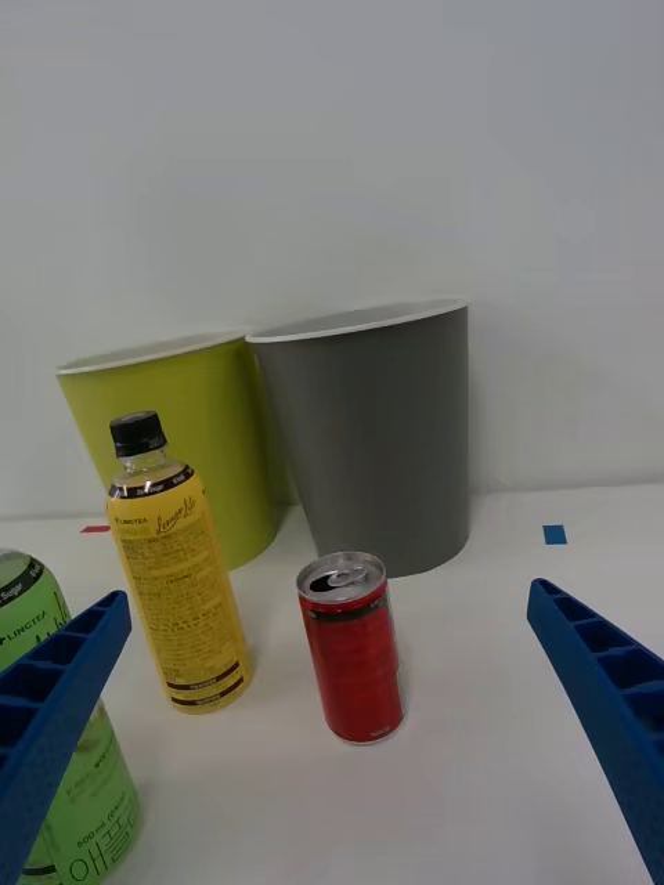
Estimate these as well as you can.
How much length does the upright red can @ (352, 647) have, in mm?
That's around 113 mm.
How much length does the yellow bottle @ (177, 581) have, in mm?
That's around 209 mm.
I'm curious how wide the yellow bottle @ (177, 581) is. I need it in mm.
Approximately 61 mm.
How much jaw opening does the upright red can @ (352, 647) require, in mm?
My estimate is 50 mm.
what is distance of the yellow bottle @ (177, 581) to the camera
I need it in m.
Roughly 0.338 m from the viewpoint.
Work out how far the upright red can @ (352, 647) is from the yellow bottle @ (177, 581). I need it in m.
Approximately 0.117 m.
